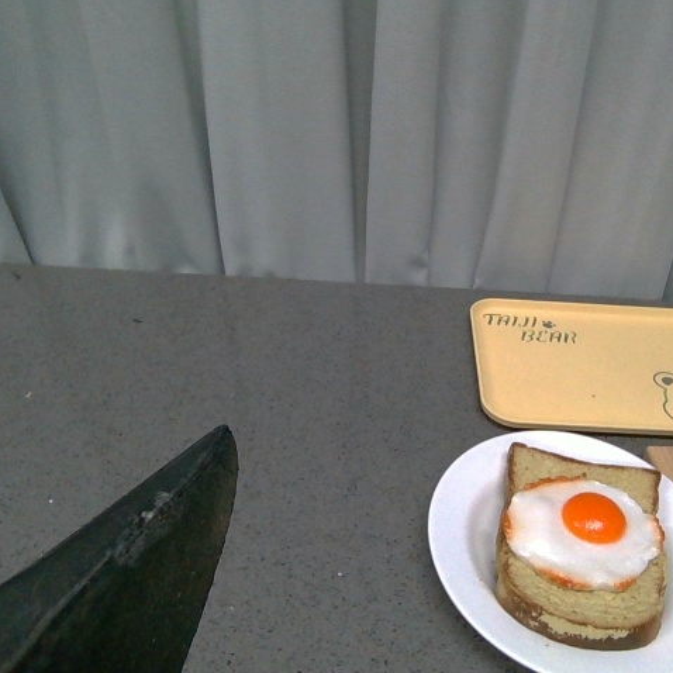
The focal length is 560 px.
lateral and vertical TCP move to the bread at (x=583, y=617) (mm; positive means right and up) ... +88, -236
end effector approach offset of the bread at (x=583, y=617) (mm) ... 124
